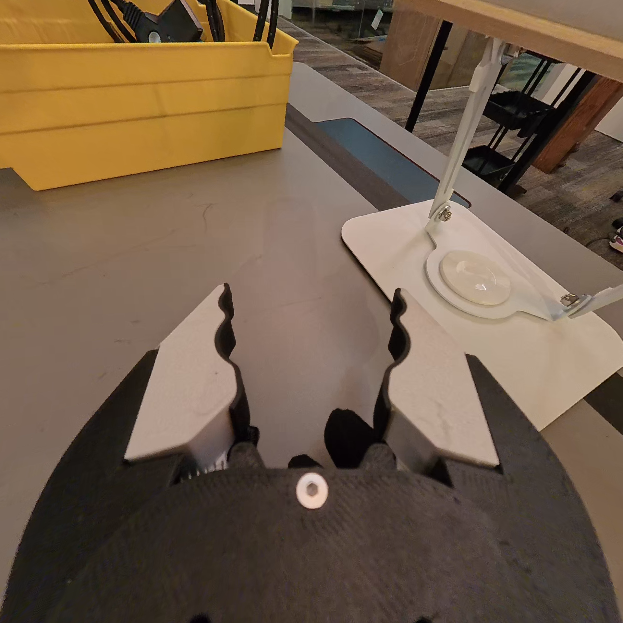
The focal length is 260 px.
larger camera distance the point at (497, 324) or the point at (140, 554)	the point at (497, 324)
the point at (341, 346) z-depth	19.3 cm
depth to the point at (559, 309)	22.3 cm
